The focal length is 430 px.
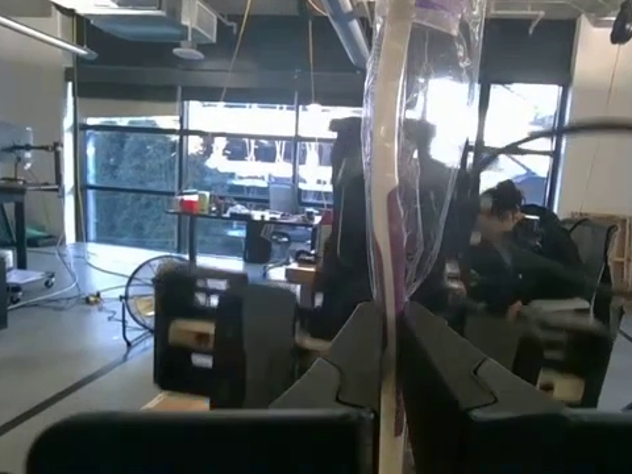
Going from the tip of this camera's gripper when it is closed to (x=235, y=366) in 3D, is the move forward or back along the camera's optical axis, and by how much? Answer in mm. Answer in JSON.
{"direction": "forward", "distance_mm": 60}

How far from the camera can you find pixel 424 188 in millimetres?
112

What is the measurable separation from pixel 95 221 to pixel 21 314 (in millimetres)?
1768

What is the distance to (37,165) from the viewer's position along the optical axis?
14.230 ft

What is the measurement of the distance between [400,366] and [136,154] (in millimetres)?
5395

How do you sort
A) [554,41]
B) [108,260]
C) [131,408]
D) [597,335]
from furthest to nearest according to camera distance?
[108,260], [554,41], [131,408], [597,335]

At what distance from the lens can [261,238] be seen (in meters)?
4.575

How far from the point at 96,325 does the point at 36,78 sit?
2.973 meters

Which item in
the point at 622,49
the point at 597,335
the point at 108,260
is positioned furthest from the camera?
the point at 108,260

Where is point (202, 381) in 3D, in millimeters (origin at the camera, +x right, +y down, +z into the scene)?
(-46, 59, 180)

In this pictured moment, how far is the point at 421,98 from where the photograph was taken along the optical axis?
10.8 centimetres

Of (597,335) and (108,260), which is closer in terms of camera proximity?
(597,335)

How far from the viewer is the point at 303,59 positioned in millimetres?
4463

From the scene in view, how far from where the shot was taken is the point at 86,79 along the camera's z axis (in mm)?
5083

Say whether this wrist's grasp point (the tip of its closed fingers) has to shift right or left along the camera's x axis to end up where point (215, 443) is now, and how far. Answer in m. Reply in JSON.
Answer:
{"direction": "left", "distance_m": 0.029}

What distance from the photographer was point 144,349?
119.43 inches

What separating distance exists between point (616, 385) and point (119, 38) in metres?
5.682

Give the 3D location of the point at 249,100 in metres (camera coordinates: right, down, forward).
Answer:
(-0.694, -1.453, 4.640)

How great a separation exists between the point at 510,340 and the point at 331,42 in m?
4.678

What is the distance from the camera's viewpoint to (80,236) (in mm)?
5238

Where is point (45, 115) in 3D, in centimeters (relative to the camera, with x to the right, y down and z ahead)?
(-290.9, -131.8, 488.2)

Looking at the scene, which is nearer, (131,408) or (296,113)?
(131,408)

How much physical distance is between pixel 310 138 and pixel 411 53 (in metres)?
4.506

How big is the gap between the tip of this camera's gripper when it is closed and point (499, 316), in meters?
0.080

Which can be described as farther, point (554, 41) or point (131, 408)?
point (554, 41)

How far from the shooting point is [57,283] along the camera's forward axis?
409.4 cm

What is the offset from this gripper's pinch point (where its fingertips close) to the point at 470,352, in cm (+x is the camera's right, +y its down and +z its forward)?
(0.8, 0.1, -3.3)
